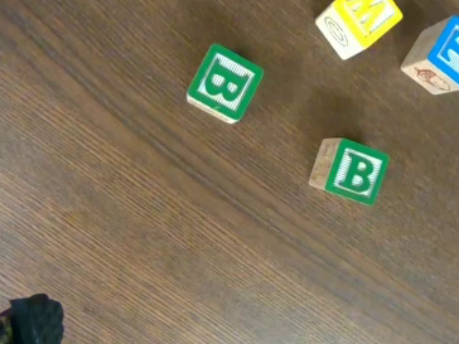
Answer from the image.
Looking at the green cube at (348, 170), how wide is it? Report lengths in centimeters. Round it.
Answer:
4
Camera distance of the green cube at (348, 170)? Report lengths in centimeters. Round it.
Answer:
22
